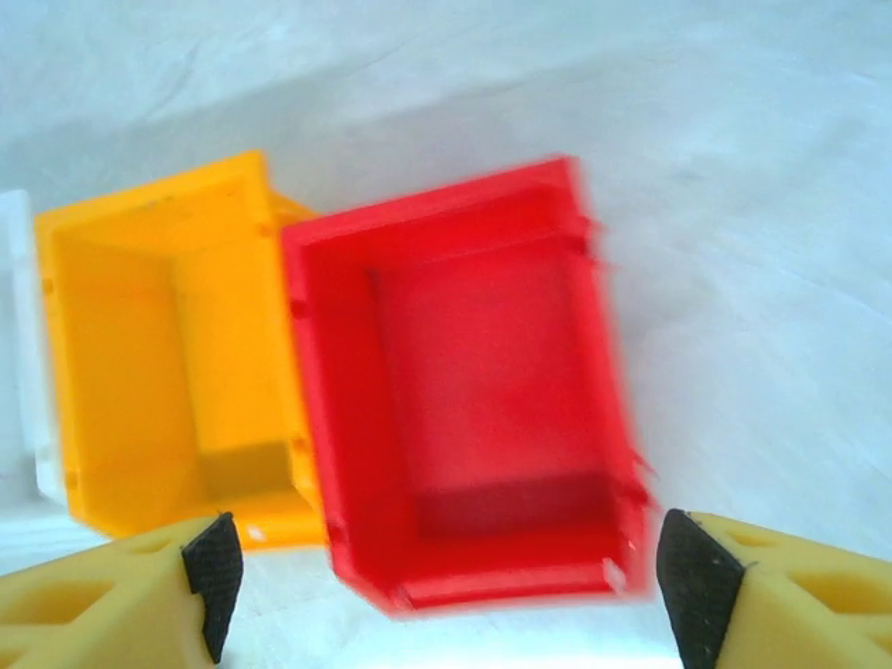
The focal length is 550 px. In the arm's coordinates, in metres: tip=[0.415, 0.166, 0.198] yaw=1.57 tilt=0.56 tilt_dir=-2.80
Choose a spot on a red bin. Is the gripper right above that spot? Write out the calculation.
Red bin: pixel (474, 390)
Going straight down, the gripper lands at: (522, 429)
Gap right in the picture ~ -0.024 m
Gap up in the picture ~ 0.019 m
Picture right, in the arm's axes = (cos(yaw), sin(yaw)) = (cos(1.57), sin(1.57)) = (0.001, 1.000)
Picture up, in the arm's axes = (-sin(yaw), cos(yaw)) = (-1.000, 0.001)
Move = gap right * picture right + gap up * picture up = -0.024 * (0.001, 1.000) + 0.019 * (-1.000, 0.001) = (-0.019, -0.024) m
New position = tip + move = (0.415, 0.166) + (-0.019, -0.024) = (0.396, 0.142) m
Length of the move = sqrt((-0.019)**2 + (-0.024)**2) = 0.031 m
Lined up (within 0.02 m)? 0.031 >= 0.02, so no
